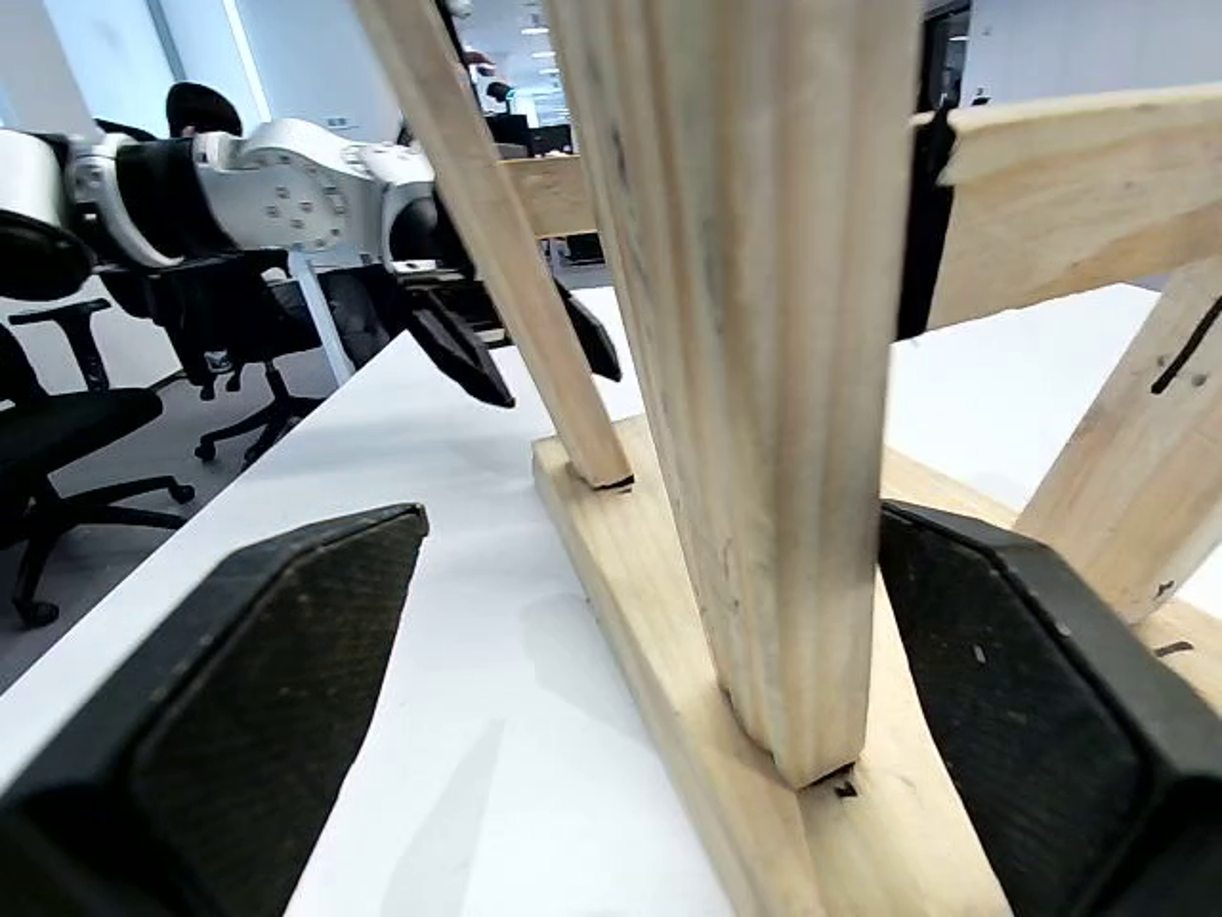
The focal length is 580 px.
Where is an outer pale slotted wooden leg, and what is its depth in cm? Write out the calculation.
Location: (472, 172)
Edges: (469, 251), (530, 223)
Span in the image = sqrt((530 - 469)^2 + (251 - 223)^2) = 67 px
True span: about 2.2 cm
Distance from the camera = focal length * true span / span in the image = 580 * 2.2 / 67 = 19.0 cm
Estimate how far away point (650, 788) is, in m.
0.153
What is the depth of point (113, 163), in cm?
29.4
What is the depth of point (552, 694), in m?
0.183
